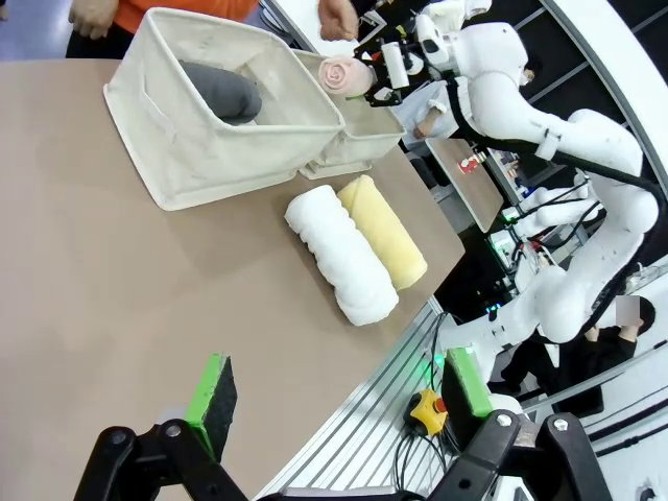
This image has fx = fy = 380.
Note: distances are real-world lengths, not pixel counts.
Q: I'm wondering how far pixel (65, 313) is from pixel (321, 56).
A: 676 millimeters
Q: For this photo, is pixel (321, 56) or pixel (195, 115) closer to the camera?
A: pixel (195, 115)
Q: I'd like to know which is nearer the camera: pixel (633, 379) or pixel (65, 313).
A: pixel (65, 313)
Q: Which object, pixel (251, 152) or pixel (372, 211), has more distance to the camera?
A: pixel (372, 211)
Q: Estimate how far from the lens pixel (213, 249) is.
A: 439 millimeters
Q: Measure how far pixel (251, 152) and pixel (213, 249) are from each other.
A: 124 millimeters
